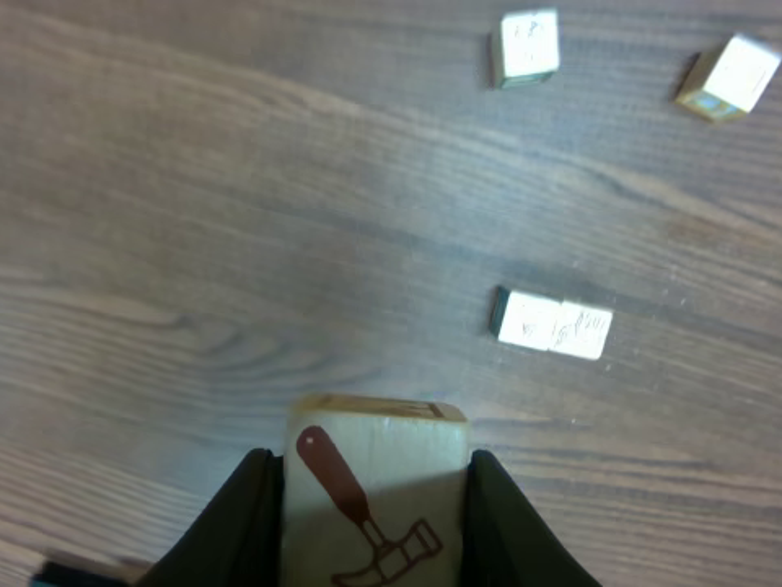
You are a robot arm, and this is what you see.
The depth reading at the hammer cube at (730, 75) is 11.1 inches.
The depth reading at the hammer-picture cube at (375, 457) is 3.2 inches.
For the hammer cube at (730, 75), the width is 1.5 inches.
